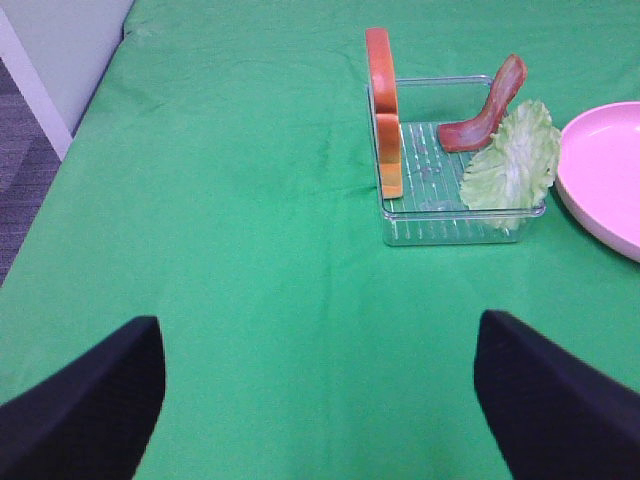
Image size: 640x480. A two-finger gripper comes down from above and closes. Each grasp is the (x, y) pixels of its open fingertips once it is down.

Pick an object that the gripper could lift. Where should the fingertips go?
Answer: [[458, 147], [564, 148]]

